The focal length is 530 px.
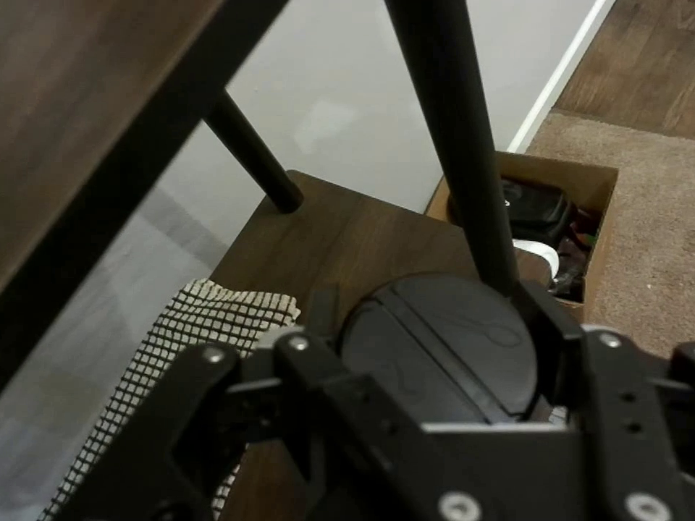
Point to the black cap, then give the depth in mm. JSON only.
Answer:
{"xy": [437, 350], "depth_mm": 147}

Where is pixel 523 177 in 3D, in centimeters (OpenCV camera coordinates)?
(35.0, -16.5, 106.7)

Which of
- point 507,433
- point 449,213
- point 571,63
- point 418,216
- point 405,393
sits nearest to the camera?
point 507,433

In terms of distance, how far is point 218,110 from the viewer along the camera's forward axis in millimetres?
430

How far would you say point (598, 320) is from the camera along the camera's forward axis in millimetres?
1184

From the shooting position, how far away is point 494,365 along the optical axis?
5.64 inches

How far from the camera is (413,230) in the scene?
0.489m

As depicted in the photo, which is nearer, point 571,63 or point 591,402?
point 591,402

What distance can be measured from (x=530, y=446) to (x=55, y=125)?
0.105m

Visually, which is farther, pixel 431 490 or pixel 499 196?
pixel 499 196

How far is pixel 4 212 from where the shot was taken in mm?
92

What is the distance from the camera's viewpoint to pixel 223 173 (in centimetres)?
65.1

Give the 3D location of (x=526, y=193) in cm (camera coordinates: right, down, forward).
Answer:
(34.6, -13.0, 103.8)

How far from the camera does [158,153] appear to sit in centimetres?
9.8

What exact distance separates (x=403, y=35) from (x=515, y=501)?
0.611 feet

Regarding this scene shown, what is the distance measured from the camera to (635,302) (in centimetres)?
117.3

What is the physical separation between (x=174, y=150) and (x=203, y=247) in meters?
0.585

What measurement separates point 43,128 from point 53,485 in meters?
0.647
